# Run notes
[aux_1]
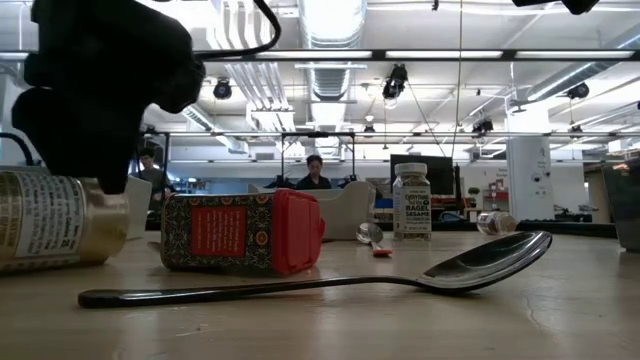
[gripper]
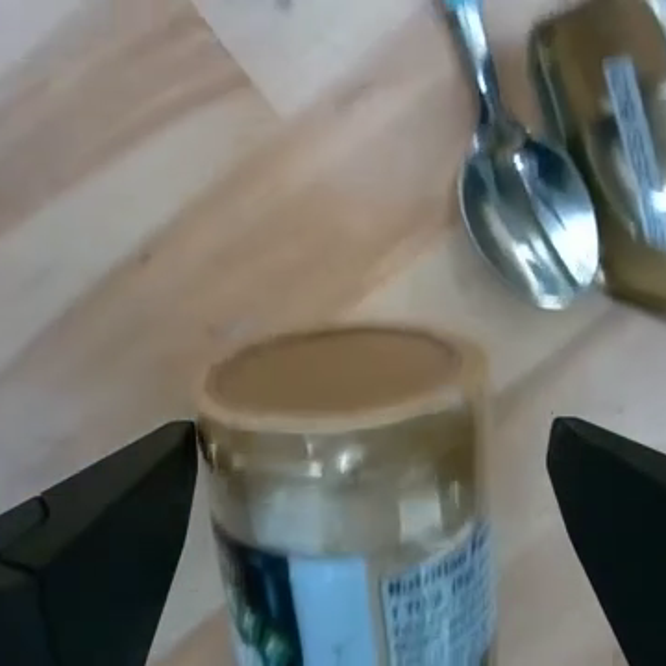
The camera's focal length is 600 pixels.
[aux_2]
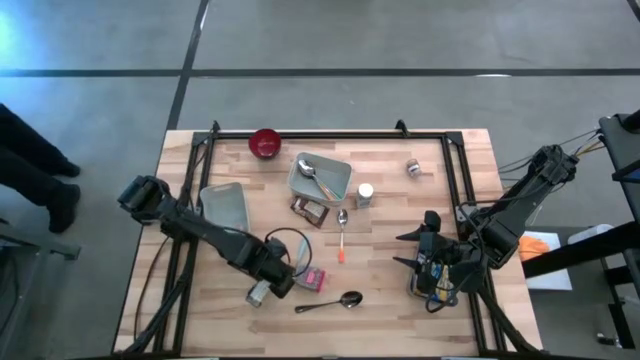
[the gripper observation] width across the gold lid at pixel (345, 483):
2.0 inches
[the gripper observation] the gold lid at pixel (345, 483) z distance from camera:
3.7 inches
